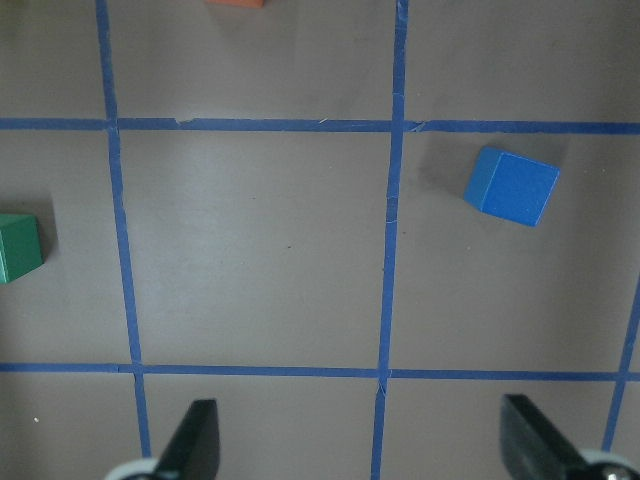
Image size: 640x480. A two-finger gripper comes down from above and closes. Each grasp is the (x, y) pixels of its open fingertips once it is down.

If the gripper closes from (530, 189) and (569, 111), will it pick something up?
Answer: No

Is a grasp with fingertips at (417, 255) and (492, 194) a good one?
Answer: No

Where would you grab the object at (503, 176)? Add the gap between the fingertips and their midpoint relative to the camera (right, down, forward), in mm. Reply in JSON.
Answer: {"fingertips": [[504, 226], [508, 139]], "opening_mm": 72, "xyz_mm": [153, -46, 387]}

